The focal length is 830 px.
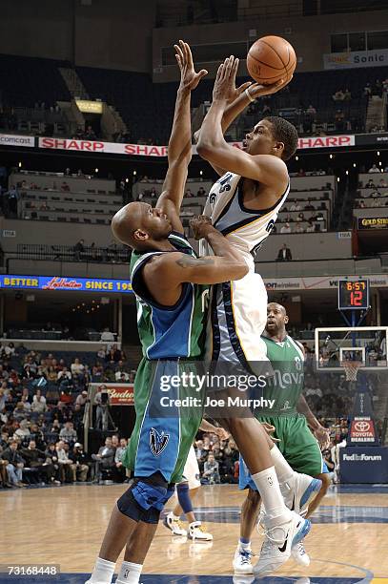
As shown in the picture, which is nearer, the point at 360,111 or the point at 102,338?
the point at 102,338

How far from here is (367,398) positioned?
18.9 metres

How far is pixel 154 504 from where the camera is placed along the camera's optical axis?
459 cm

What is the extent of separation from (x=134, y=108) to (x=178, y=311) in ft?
123

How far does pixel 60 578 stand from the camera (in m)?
6.15

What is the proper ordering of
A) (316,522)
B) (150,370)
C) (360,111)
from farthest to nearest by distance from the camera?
(360,111) → (316,522) → (150,370)

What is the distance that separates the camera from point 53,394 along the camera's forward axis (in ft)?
84.8

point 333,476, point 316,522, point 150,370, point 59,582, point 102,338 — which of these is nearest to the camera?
point 150,370

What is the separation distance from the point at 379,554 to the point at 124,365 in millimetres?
22332

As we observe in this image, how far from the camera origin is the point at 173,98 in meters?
41.1

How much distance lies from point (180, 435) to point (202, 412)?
0.26 meters

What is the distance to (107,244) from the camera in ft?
116

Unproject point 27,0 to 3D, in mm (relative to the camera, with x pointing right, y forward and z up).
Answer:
(-8223, 40781, 14355)

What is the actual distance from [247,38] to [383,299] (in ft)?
51.0

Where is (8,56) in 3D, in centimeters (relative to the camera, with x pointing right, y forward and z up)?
(-906, 4031, 1145)

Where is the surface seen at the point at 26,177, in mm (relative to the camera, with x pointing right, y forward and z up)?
(-7402, 36500, 5026)

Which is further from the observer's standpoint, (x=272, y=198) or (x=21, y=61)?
(x=21, y=61)

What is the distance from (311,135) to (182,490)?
29.2 meters

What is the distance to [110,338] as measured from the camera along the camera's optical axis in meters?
31.5

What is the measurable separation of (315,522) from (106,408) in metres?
13.7

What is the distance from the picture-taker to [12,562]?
7137 millimetres

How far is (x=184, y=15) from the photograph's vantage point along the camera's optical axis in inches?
1692
